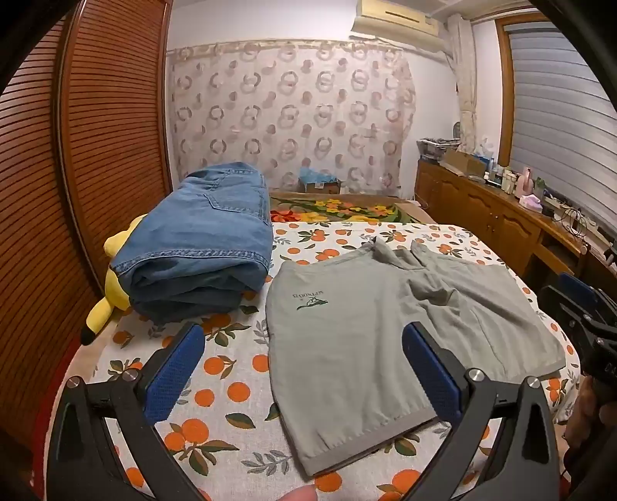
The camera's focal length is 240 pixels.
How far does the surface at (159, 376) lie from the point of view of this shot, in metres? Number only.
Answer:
0.062
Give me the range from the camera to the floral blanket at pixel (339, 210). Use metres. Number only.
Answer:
1.294
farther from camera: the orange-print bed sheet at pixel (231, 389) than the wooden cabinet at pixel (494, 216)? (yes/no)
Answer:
No
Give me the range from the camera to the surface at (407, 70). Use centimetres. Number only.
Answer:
150.2
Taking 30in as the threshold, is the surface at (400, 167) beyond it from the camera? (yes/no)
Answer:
Yes
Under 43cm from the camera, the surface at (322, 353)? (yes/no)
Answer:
Yes
